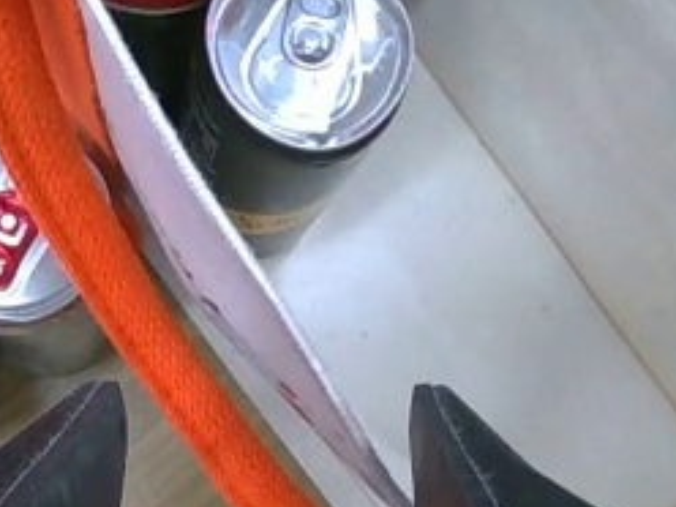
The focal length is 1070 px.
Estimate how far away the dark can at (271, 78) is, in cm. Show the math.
Actual span ≈ 5.0 cm
Edges: (205, 27), (365, 150)
Span in the image = sqrt((365 - 205)^2 + (150 - 27)^2) = 202 px
Distance = focal length * actual span / span in the image = 1070 * 5.0 / 202 = 26.5 cm
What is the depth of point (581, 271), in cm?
42.1
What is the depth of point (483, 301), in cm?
41.8
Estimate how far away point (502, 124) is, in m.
0.410
